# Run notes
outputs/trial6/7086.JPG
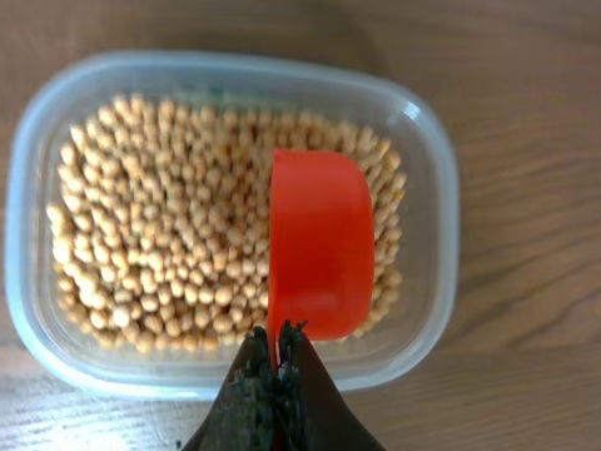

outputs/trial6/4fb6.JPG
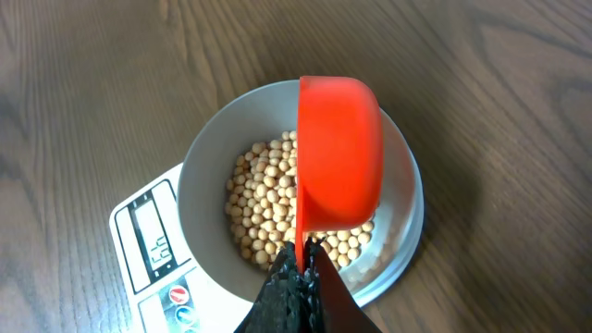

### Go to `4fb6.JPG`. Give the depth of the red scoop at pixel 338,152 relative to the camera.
92 millimetres

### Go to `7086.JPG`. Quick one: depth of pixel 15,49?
182 millimetres

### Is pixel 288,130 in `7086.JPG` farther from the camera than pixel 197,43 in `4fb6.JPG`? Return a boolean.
false

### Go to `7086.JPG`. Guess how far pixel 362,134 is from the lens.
176 millimetres

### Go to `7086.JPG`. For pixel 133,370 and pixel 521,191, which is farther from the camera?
pixel 521,191

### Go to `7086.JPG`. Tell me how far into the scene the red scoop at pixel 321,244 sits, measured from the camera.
112 millimetres

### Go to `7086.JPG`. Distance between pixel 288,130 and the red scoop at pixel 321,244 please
70 millimetres

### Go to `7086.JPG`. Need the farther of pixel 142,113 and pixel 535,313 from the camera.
pixel 535,313

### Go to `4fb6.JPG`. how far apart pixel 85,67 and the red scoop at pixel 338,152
361 millimetres

